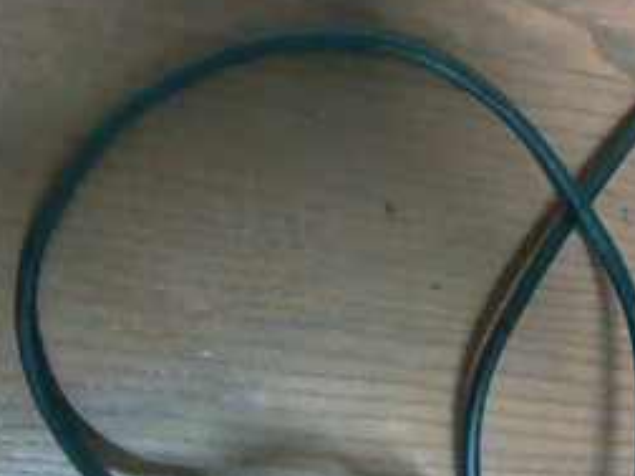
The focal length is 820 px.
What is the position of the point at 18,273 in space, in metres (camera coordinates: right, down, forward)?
(-0.063, 0.008, 0.175)

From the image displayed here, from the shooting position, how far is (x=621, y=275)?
0.210 m

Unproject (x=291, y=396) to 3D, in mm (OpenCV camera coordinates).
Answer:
(-6, 37, 190)

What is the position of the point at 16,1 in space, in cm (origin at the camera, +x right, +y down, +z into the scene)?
(-6.4, -5.0, 18.0)

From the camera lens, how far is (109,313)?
18.0 centimetres

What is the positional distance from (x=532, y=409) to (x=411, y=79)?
0.089m

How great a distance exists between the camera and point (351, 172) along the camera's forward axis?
0.198 meters

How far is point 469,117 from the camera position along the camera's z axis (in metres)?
0.207

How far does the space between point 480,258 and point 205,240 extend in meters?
0.069

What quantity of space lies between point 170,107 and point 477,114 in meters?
0.076

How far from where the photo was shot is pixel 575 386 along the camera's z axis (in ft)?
0.690

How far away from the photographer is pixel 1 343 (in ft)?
0.571

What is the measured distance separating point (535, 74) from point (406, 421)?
0.095m

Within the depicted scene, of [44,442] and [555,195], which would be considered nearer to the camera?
[44,442]

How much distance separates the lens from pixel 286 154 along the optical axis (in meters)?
0.194

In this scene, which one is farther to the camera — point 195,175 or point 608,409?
point 608,409

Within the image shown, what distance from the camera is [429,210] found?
0.664 ft

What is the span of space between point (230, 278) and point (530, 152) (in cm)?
8.4

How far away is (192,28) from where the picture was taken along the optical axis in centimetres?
19.0

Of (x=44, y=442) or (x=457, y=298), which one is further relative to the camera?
(x=457, y=298)
